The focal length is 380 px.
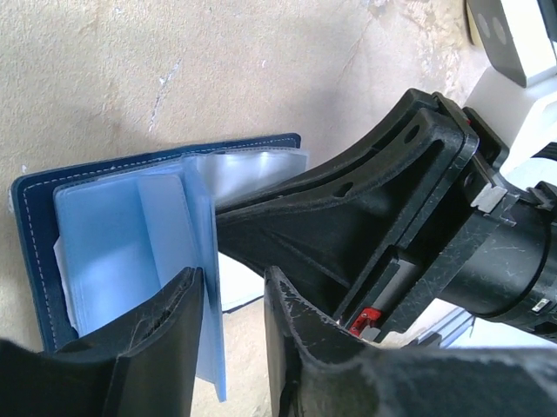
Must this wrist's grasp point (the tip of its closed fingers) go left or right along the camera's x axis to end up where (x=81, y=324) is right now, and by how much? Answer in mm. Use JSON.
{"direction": "left", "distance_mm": 66}

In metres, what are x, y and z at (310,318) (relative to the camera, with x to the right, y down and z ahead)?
(0.008, 0.027, 0.092)

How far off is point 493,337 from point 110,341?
0.797 meters

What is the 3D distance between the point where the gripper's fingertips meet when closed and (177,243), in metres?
0.026

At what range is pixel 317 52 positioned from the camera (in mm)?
233

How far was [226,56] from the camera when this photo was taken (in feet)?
0.609

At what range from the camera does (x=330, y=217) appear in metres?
0.154

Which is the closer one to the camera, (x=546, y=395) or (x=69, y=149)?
(x=546, y=395)

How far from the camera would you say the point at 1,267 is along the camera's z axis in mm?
134

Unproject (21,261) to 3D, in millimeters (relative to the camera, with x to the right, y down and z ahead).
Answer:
(-101, 21, 139)

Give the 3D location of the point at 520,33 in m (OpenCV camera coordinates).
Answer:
(0.075, -0.055, 0.122)

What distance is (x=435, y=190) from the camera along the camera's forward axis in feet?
0.449

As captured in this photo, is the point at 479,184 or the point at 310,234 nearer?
the point at 479,184

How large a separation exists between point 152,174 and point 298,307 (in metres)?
0.091

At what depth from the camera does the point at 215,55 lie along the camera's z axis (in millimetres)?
181

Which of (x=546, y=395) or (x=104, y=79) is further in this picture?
(x=104, y=79)

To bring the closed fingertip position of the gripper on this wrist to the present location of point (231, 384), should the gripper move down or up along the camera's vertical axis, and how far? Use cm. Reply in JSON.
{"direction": "down", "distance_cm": 9.6}

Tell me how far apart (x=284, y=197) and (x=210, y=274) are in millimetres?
49

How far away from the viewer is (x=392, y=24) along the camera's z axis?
286 mm

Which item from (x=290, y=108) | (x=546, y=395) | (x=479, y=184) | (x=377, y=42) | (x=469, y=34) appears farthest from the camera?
(x=469, y=34)

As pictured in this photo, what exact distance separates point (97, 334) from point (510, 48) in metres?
0.147

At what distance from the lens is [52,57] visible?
13.0cm

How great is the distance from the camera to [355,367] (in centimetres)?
3.6

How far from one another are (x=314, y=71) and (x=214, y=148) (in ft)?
0.295

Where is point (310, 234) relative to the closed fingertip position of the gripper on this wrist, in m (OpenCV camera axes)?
(0.031, -0.016, 0.011)

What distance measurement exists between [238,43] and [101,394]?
17.9 cm

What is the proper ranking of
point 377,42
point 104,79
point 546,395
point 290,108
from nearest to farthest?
point 546,395 < point 104,79 < point 290,108 < point 377,42
